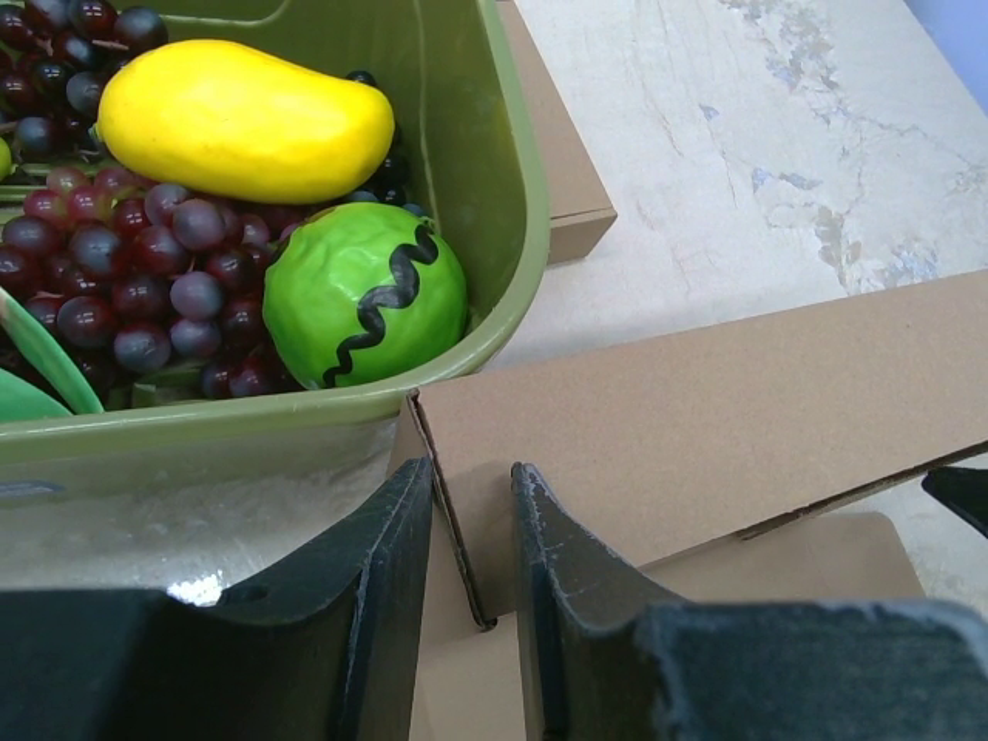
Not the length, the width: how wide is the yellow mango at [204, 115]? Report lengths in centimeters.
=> 6.2 cm
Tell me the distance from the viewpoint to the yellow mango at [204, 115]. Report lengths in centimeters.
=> 23.9 cm
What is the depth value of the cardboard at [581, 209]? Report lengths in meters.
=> 0.352 m
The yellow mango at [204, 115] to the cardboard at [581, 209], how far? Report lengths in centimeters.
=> 20.1 cm
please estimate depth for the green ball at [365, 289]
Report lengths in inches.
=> 8.3 in
